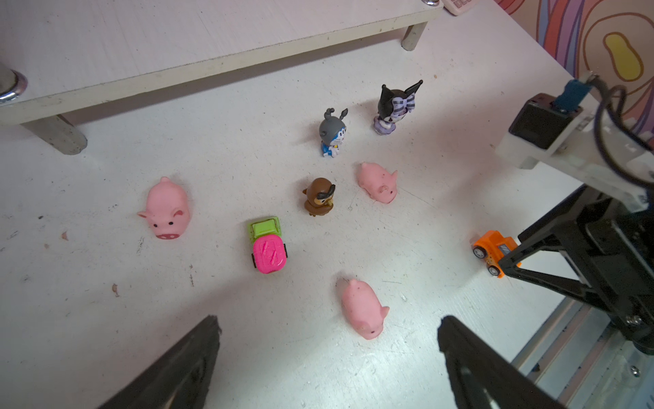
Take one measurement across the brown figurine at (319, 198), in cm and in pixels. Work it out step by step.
Actual size ≈ 3.3 cm
Edges: (317, 178), (322, 215)
Size in pixels = √((322 − 317)² + (215 − 178)²) = 37 px
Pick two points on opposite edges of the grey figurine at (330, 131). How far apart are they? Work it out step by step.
Actual size ≈ 2.7 cm
Edges: (319, 131), (344, 133)
Size in pixels = √((344 − 319)² + (133 − 131)²) = 25 px
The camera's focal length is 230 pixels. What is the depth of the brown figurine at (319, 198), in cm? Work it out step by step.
Distance from the camera = focal length × actual size ÷ size in pixels = 230 × 3.3 ÷ 37 = 20.5 cm
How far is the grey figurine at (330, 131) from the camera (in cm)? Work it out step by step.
Distance from the camera = focal length × actual size ÷ size in pixels = 230 × 2.7 ÷ 25 = 24.8 cm
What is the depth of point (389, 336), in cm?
21.2
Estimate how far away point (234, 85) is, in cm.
28.4
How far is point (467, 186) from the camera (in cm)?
29.7
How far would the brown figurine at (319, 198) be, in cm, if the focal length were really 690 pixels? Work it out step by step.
Distance from the camera = focal length × actual size ÷ size in pixels = 690 × 3.3 ÷ 37 = 61.5 cm
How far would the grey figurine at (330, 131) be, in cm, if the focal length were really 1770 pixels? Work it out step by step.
Distance from the camera = focal length × actual size ÷ size in pixels = 1770 × 2.7 ÷ 25 = 191.2 cm
